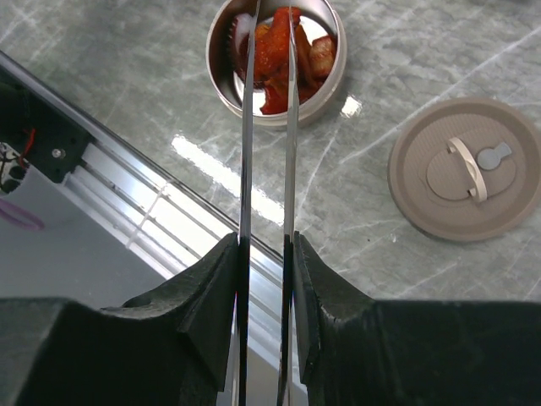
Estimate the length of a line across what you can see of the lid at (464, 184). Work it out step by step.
Real size ≈ 11.4 cm
Edge pixels: (464, 98), (464, 240)
Apparent size = 240 - 98 = 142 px
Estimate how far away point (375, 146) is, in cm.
29.6
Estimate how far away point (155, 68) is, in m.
0.348
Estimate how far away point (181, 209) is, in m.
0.347
